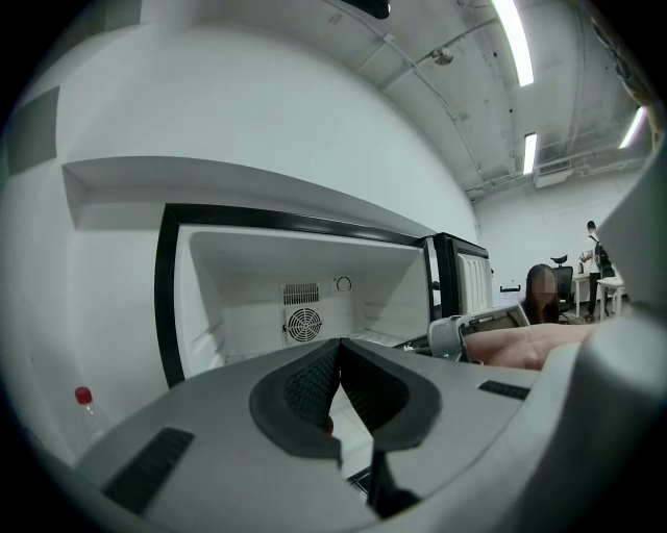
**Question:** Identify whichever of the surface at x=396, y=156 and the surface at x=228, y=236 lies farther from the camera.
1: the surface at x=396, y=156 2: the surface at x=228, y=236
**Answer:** 1: the surface at x=396, y=156

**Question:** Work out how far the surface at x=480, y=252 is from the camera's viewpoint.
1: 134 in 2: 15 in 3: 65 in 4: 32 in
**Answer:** 2: 15 in

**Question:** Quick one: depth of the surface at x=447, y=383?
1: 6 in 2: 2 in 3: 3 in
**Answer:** 2: 2 in

